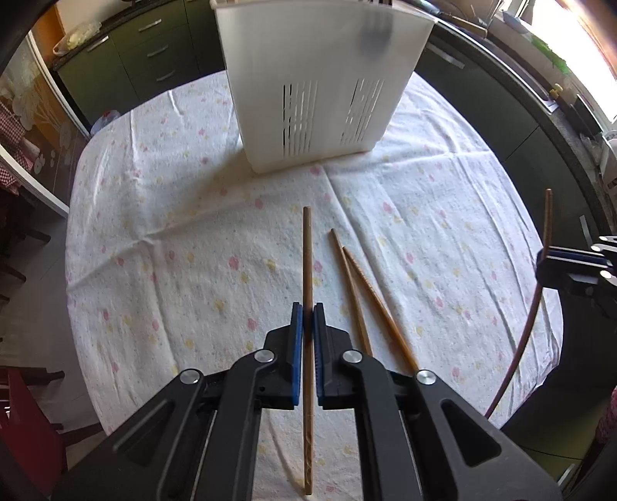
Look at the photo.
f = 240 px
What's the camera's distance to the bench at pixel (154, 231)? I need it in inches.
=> 7.3
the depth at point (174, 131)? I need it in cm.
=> 22.6
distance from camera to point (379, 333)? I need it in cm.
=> 17.4
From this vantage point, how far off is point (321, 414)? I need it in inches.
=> 5.9
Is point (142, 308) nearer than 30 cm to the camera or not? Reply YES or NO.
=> YES
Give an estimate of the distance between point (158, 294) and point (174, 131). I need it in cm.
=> 19.2
